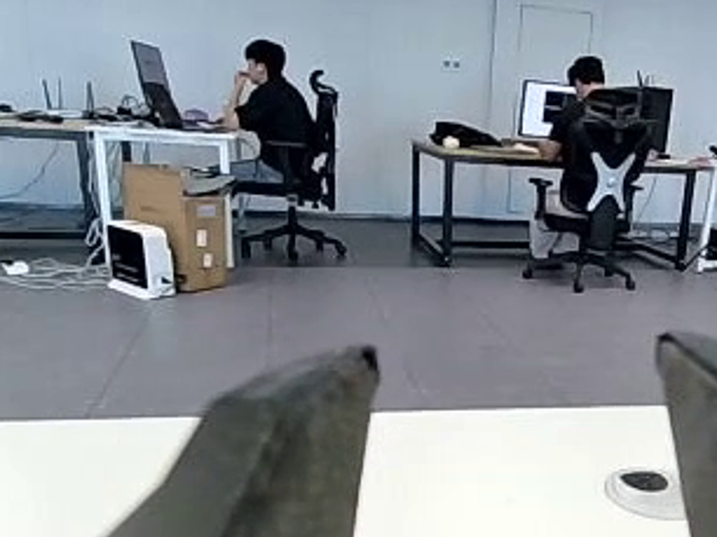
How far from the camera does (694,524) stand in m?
0.08

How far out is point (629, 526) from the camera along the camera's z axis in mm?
348

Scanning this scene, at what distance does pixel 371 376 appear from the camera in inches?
3.85

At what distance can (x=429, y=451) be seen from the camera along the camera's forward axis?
1.405 ft
